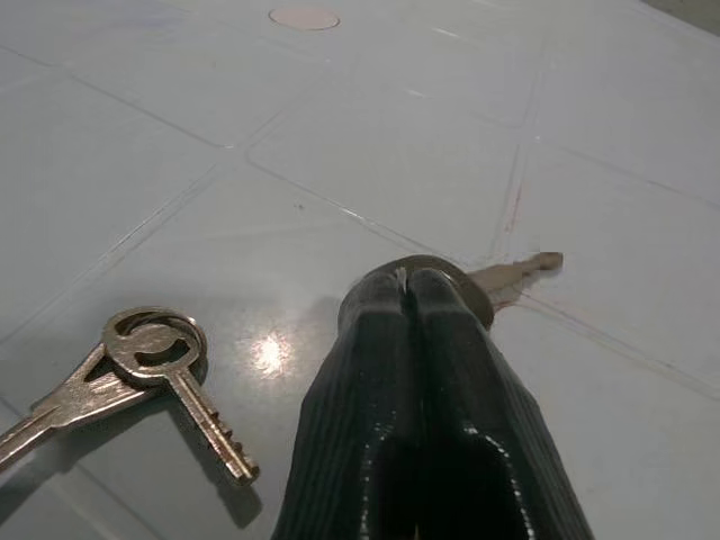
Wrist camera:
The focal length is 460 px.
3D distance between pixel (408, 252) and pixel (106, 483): 10.3 centimeters
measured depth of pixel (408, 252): 15.3 centimeters
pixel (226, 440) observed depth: 9.2 centimeters
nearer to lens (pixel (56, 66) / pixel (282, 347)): pixel (282, 347)
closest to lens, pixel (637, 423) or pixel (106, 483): pixel (106, 483)
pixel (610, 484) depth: 10.7 centimeters
